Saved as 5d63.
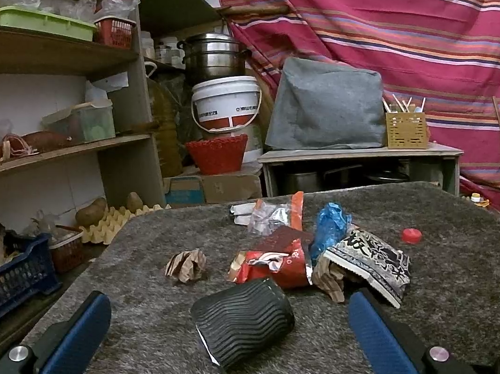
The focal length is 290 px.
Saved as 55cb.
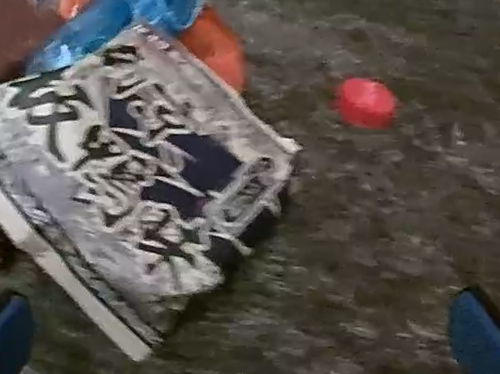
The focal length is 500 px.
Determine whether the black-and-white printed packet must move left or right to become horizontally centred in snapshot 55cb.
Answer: Right.
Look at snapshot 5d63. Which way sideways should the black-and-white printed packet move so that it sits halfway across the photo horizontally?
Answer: Left.
